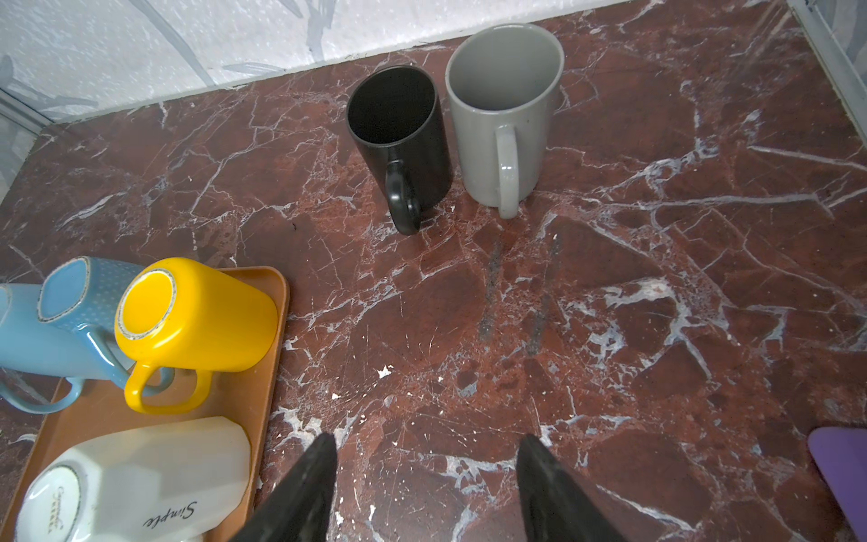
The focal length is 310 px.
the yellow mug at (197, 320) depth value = 9.1 inches
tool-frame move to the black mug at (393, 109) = 0.9 inches to the left, 3.4 inches up, 10.3 inches forward
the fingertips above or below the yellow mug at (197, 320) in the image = below
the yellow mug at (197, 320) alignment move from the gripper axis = 6.6 inches to the left, 1.8 inches down
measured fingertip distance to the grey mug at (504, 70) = 10.4 inches
